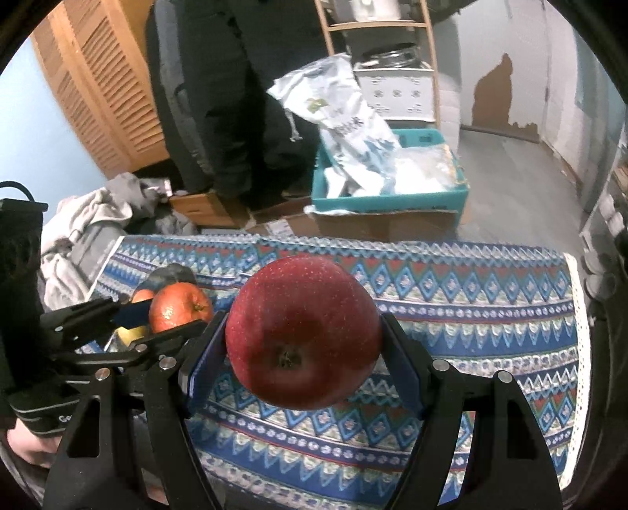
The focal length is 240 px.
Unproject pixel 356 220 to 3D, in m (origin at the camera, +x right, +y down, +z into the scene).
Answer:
(0.119, -0.074, 0.532)

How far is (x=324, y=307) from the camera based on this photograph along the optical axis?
8.1 centimetres

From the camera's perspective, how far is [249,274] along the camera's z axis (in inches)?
15.21

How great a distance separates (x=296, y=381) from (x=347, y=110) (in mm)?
600

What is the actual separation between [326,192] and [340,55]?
35.7 centimetres

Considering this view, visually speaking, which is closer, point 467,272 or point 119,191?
point 467,272

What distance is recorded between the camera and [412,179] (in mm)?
478

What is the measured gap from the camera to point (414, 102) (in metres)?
0.533

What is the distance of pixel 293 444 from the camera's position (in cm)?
23.4

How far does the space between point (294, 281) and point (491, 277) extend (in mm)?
349

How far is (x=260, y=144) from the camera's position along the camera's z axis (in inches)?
25.37

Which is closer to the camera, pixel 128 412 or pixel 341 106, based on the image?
pixel 128 412

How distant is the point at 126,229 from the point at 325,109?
2.808ft

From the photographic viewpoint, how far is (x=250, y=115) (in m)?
0.539

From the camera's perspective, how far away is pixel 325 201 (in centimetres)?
50.7

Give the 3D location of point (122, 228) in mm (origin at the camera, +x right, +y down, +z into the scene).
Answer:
(-631, -86, 667)

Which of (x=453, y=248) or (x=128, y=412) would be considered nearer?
(x=128, y=412)

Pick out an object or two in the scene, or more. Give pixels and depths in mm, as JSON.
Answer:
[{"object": "red apple", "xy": [302, 332], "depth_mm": 79}]
